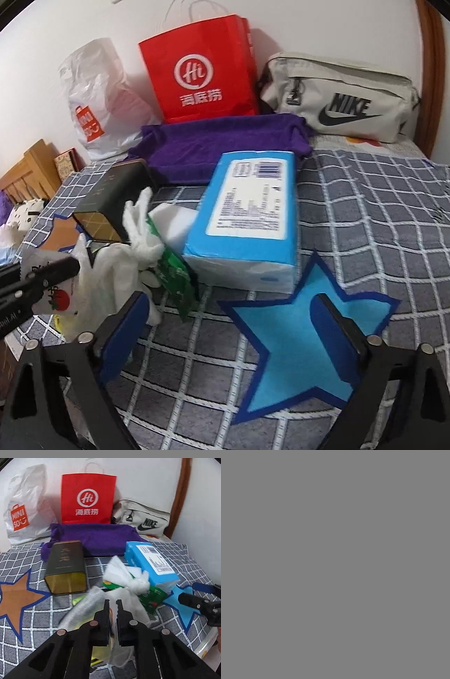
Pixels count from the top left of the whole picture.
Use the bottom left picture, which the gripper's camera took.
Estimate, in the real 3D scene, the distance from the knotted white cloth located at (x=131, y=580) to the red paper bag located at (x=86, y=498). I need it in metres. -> 0.385 m
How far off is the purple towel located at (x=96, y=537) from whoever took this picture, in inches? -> 15.8 in
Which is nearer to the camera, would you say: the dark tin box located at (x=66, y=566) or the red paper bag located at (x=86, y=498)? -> the dark tin box
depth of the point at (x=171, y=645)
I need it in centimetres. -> 4.5 cm
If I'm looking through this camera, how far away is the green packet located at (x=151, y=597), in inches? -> 7.5 in
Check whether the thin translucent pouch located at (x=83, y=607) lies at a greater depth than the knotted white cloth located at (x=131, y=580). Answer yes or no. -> no
